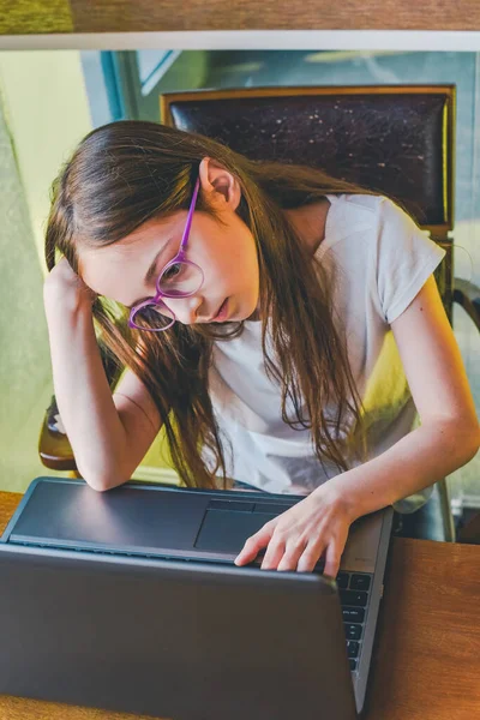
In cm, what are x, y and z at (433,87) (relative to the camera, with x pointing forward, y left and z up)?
(136, -30, 42)

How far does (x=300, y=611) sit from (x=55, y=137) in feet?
5.52

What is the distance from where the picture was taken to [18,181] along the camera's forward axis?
2006 millimetres

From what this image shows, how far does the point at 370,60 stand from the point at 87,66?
0.64 metres

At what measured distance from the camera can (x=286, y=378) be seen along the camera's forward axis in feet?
4.17

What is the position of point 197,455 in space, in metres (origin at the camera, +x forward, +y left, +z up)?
(1.39, 0.07, -0.15)

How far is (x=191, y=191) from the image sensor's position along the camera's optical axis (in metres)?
1.02

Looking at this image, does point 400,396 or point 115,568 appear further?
point 400,396

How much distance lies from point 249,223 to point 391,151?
1.25 feet

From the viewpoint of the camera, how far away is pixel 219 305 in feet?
3.50

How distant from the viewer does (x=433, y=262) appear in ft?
3.88

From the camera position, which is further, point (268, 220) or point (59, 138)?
point (59, 138)

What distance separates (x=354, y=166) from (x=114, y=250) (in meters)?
0.53

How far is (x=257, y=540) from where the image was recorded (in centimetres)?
90

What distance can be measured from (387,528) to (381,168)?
644 millimetres

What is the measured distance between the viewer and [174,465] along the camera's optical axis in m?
1.43

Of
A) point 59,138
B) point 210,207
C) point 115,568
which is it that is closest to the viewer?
point 115,568

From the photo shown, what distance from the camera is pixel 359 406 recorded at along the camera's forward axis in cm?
133

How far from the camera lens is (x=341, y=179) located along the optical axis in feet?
4.50

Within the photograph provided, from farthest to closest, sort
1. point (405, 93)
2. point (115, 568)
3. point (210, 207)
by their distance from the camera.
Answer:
point (405, 93) > point (210, 207) > point (115, 568)

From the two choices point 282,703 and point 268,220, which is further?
point 268,220

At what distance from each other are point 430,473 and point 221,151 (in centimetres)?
47

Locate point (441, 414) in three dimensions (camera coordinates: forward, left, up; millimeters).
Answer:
(1110, -250, -68)
